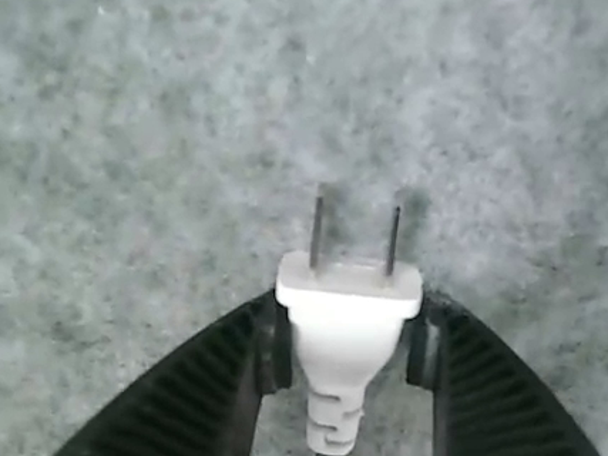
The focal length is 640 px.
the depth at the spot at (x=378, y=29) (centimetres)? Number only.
10
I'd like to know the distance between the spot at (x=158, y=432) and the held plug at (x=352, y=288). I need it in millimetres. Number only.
38
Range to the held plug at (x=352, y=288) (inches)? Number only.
4
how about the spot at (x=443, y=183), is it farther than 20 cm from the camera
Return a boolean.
False
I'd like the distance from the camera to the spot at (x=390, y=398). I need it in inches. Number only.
5
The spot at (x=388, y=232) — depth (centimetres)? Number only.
11
